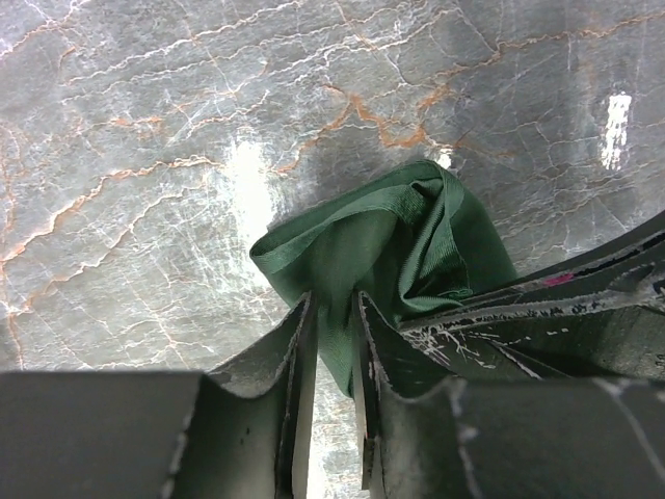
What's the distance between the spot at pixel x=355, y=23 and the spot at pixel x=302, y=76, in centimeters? 2.5 centimeters
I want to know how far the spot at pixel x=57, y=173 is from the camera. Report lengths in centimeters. 15.8 centimeters
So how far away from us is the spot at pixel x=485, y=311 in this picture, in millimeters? 119 millimeters
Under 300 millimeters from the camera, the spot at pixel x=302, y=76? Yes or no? yes
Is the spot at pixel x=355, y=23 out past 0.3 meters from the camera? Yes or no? no
